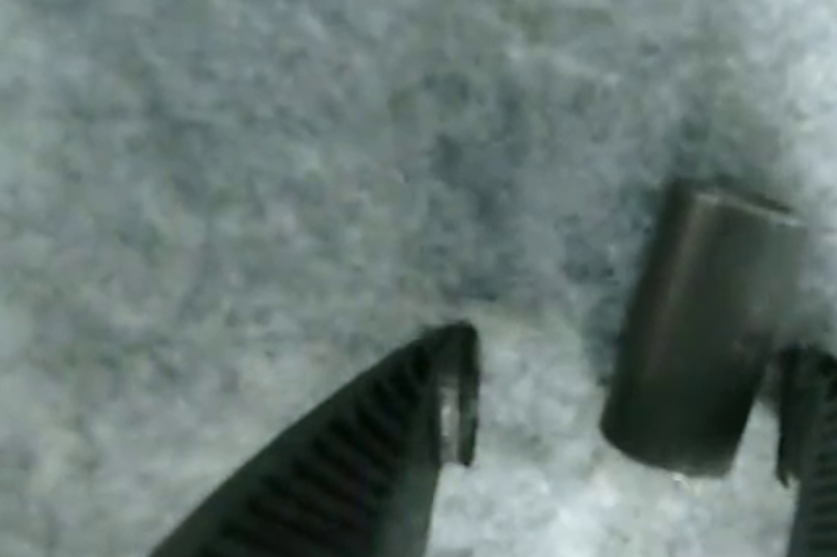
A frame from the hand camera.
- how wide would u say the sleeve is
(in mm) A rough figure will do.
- Roughly 17 mm
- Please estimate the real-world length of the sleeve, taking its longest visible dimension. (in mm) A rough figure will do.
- Roughly 34 mm
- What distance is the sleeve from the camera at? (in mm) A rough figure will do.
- Roughly 101 mm
